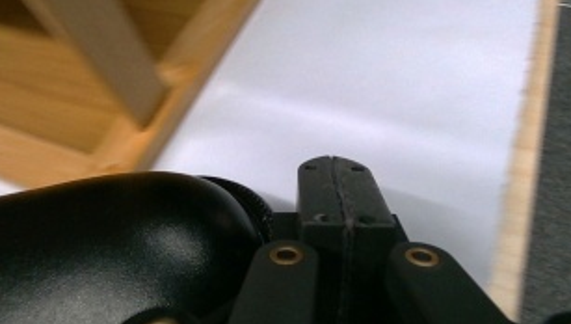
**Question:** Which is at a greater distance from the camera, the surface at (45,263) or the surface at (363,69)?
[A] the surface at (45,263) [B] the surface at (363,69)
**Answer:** B

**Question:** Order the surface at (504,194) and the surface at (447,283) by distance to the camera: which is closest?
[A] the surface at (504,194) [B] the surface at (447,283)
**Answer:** B

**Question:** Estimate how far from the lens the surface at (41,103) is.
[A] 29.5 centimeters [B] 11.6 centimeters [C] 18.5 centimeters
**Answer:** C

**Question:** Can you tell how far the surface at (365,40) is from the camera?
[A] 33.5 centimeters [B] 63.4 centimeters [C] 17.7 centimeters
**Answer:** C

